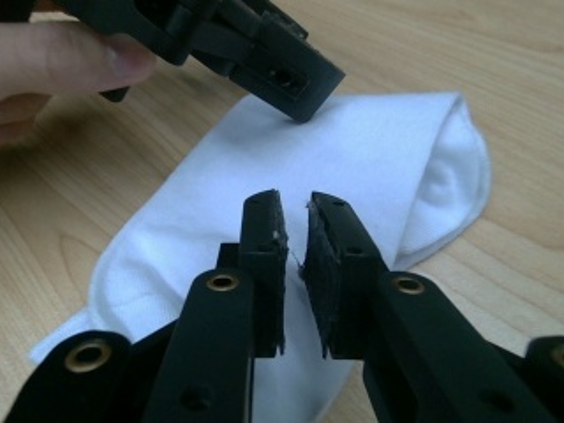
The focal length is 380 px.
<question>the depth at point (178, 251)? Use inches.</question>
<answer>4.5</answer>
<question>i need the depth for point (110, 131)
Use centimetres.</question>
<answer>17.8</answer>
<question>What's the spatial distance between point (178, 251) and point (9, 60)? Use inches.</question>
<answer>3.1</answer>
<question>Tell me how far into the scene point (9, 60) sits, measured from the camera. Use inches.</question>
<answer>4.5</answer>
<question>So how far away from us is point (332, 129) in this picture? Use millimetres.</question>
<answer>144</answer>
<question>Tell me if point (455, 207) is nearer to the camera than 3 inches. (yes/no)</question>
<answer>no</answer>
